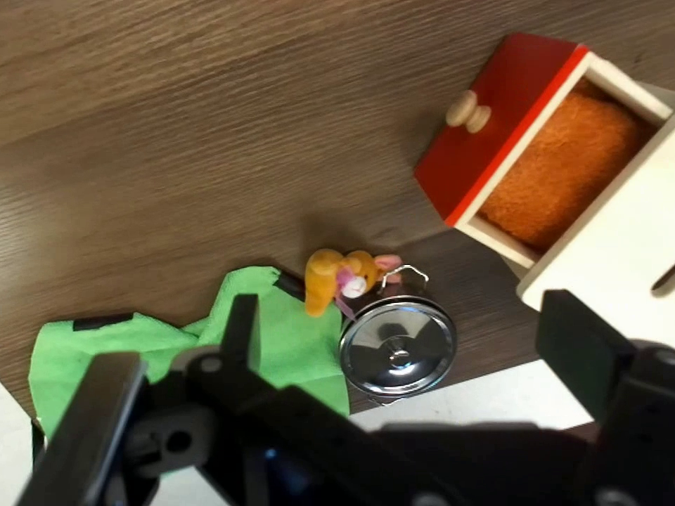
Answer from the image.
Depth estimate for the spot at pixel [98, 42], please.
about 0.322 m
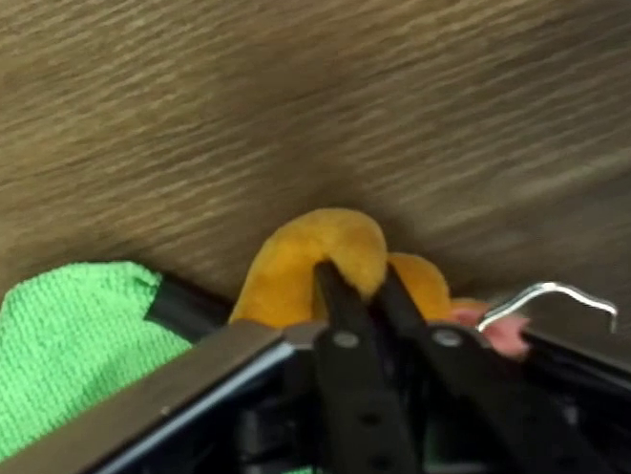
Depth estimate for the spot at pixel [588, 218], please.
about 0.199 m
